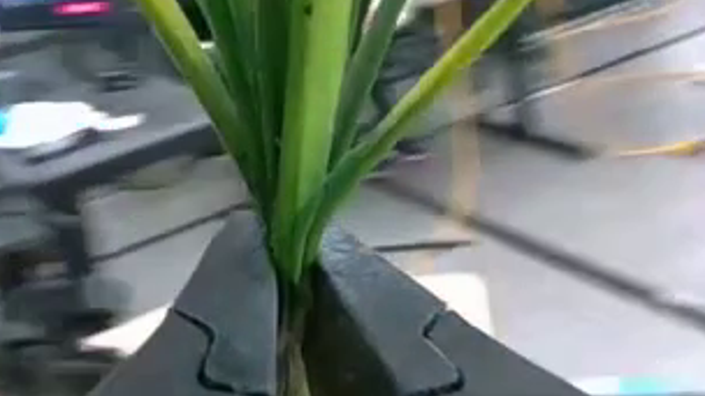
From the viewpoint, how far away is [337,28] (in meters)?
0.09

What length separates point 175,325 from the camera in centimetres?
7.2

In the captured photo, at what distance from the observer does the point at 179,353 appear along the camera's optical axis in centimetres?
6.6

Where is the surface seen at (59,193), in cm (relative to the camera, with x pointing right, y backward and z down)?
(-49.1, -120.7, -0.5)

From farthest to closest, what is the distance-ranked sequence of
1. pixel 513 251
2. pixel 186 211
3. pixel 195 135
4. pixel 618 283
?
pixel 186 211
pixel 513 251
pixel 618 283
pixel 195 135

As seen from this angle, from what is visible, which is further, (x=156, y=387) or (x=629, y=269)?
(x=629, y=269)

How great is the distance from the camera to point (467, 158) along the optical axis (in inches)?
143.44

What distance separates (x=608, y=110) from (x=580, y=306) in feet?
5.48

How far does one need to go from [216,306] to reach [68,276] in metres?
0.66

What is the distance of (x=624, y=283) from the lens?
2.54 metres

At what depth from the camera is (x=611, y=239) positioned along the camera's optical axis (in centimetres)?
279.4

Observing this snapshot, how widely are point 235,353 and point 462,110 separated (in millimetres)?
4163

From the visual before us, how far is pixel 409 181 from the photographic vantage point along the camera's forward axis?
3.52 m

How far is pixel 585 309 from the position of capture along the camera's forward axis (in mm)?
2433

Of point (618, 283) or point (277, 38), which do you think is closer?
point (277, 38)

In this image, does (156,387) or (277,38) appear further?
(277,38)

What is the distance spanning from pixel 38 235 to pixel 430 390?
2.186ft

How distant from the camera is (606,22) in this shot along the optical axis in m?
5.27

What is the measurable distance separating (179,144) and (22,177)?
28.2 centimetres

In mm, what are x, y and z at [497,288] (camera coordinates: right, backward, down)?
(457, -2620, 287)

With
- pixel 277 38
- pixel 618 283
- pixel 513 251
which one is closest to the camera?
pixel 277 38

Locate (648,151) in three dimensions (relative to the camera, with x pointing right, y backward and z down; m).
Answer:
(1.213, -3.381, -0.208)
